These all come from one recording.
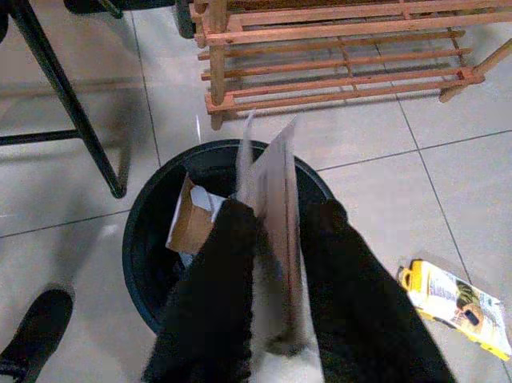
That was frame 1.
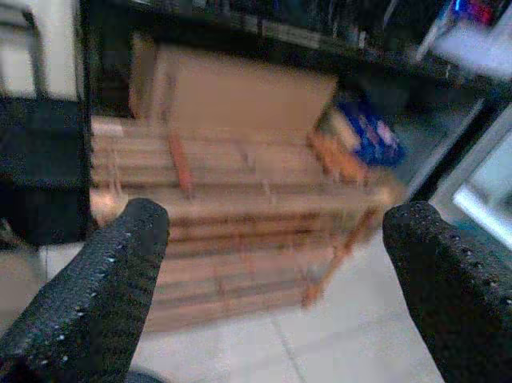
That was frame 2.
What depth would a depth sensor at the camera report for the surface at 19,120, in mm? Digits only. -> 861
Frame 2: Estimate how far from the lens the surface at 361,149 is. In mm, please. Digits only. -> 880
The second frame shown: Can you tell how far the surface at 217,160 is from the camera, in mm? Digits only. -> 605
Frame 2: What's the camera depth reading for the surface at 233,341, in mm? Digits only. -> 780
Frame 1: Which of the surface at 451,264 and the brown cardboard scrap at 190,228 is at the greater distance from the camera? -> surface at 451,264
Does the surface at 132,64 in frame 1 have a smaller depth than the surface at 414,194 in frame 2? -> Yes
